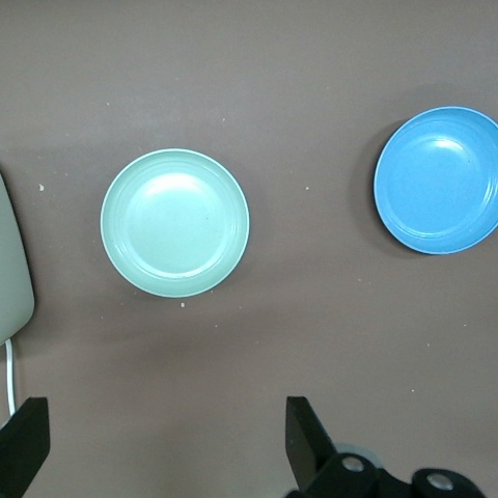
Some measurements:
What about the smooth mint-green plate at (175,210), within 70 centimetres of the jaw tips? Yes
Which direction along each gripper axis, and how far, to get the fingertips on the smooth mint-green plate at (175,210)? 1.5 centimetres to the left, then 8.7 centimetres up, then 39.7 centimetres forward
